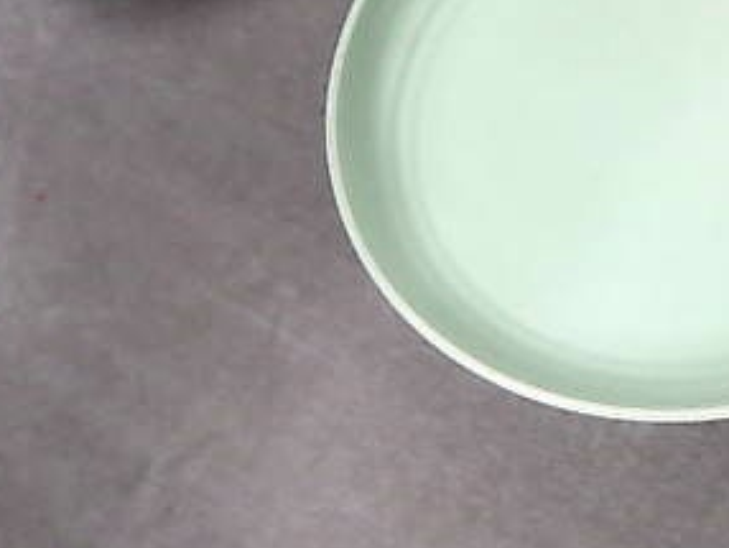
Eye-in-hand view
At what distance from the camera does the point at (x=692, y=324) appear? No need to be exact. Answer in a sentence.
The point at (x=692, y=324) appears at a camera distance of 0.32 m.
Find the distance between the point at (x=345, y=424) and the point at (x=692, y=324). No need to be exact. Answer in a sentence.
Between the point at (x=345, y=424) and the point at (x=692, y=324), the distance is 0.10 m.
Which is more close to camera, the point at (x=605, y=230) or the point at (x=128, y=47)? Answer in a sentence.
In this photo, of the point at (x=605, y=230) and the point at (x=128, y=47), the one closer to the camera is the point at (x=605, y=230).
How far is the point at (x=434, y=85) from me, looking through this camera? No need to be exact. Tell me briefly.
The point at (x=434, y=85) is at a depth of 0.37 m.
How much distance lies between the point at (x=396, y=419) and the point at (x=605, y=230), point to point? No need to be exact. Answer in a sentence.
From the point at (x=396, y=419) to the point at (x=605, y=230) it is 0.08 m.
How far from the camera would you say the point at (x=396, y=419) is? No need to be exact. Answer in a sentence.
The camera sees the point at (x=396, y=419) at a depth of 0.34 m.
